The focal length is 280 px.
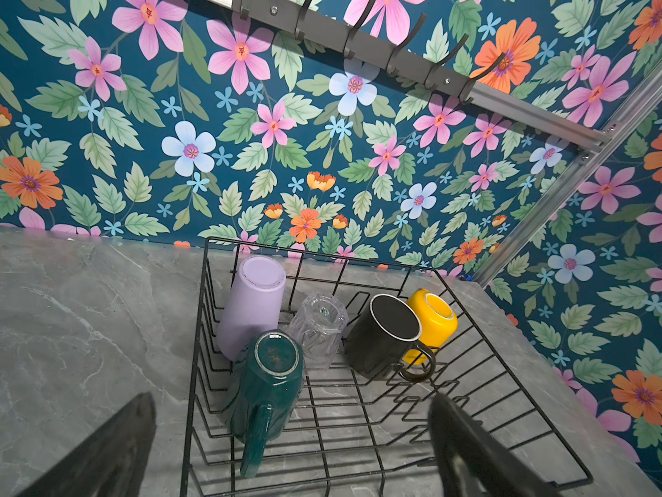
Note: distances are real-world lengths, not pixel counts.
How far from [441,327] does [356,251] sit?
0.993 ft

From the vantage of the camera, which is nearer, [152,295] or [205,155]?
[152,295]

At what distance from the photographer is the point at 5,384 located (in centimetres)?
26.2

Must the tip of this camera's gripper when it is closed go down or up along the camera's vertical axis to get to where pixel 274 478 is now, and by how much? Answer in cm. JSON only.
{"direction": "down", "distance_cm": 19.9}

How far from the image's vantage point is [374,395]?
0.453 meters

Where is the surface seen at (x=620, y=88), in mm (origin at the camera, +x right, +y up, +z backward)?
(566, 296, -646)

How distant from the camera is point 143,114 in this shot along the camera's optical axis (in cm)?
40.0

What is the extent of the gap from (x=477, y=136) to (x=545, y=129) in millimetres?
128

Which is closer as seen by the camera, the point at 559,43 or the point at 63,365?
the point at 63,365

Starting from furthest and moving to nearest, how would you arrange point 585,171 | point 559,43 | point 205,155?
point 585,171 > point 559,43 > point 205,155

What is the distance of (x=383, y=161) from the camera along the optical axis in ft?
1.931

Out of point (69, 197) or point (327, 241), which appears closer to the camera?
point (69, 197)

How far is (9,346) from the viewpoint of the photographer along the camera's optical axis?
288mm

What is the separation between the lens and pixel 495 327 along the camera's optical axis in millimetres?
736

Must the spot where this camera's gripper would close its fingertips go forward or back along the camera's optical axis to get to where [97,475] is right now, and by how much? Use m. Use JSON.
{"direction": "back", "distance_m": 0.029}

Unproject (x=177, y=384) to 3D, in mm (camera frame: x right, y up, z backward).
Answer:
(-205, -168, -341)

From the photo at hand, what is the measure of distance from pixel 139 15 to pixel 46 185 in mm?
301

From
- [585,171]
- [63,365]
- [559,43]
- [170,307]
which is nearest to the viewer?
[63,365]

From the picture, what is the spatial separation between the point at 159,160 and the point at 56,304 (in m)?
0.258

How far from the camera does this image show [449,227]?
2.505ft

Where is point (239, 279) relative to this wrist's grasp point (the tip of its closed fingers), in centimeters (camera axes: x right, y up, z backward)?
(-9.6, 1.7, -22.6)

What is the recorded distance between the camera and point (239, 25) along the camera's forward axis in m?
0.381

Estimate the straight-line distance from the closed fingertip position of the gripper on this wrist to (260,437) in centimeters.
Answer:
20.8

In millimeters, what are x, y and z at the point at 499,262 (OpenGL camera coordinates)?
(471, -39, -870)

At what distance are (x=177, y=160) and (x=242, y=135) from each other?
12.1 cm

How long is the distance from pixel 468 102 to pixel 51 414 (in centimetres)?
77.1

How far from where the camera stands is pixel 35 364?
0.287 metres
